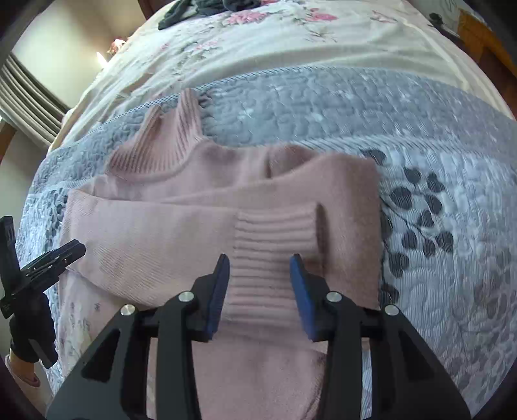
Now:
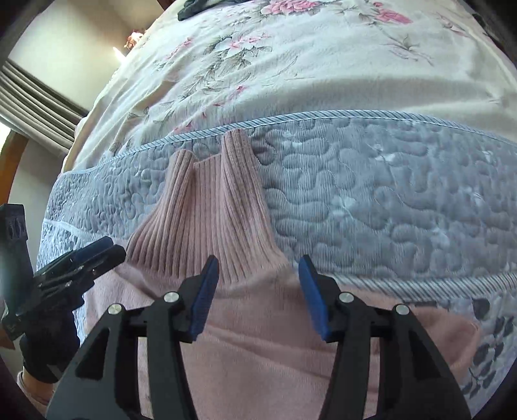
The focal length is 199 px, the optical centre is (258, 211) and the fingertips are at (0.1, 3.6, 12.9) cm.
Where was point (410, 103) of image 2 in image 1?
[303, 62]
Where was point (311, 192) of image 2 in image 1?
[229, 112]
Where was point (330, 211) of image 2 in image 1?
[238, 118]
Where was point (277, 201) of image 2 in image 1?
[208, 121]
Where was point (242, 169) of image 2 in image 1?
[189, 106]
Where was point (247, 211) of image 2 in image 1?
[189, 125]
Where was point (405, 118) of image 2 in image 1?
[295, 69]
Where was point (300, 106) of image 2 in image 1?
[230, 75]
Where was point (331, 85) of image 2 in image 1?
[249, 60]
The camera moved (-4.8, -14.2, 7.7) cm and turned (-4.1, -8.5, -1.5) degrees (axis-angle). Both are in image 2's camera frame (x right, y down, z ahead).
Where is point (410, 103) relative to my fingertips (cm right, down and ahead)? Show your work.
Match in image 1: (303, 62)
Lens distortion: too large to triangulate
Depth by eye: about 14.1 cm
Right of the camera: about 16.3 cm
Down from the camera: about -11.6 cm
From the fingertips = (right, down, depth) - fingertips = (16.3, -11.6, 14.1) - (0.1, 3.6, 12.9) = (16.2, -15.2, 1.2) cm
Would the fingertips close on that exact spot? no
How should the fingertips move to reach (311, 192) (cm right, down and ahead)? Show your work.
Match in image 1: (229, 112)
Lens distortion: too large to triangulate
Depth by eye: about 17.0 cm
Right of the camera = (x - centre x) * depth / focal length = (311 - 258) * 17.0 / 199 = 4.5 cm
Down from the camera = (y - centre y) * depth / focal length = (192 - 211) * 17.0 / 199 = -1.6 cm
From the fingertips = (right, down, depth) - fingertips = (4.5, -1.6, 17.0) - (0.1, 3.6, 12.9) = (4.4, -5.2, 4.1) cm
Would the fingertips close on that exact spot? no
